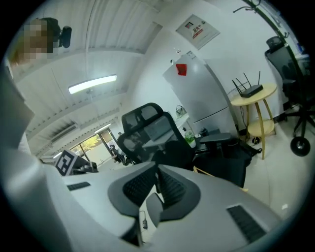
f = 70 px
> So how far away from us is the surface at (171,93) in this picture?
A: 1.66 m
B: 12.26 m
C: 3.23 m
D: 6.29 m
A
> What depth does the camera see the surface at (96,73) at?
A: 0.43 m
B: 1.44 m
C: 0.79 m
B
> Find the depth of the surface at (111,92).
A: 3.77 m
B: 5.44 m
C: 1.81 m
D: 2.61 m
D
> I'd like to know the distance between the surface at (111,92) and the surface at (107,140).
A: 2.09 m
B: 3.61 m
C: 1.21 m
D: 6.23 m
B
> How far back from the lens is the surface at (107,140)?
A: 4.70 m
B: 2.64 m
A
> Please tell me the depth of the surface at (116,114) as seen from the camera.
A: 4.60 m
B: 12.89 m
C: 21.57 m
D: 7.70 m
A
> What's the range from the camera to the surface at (98,150)?
A: 2.10 m
B: 4.19 m
B
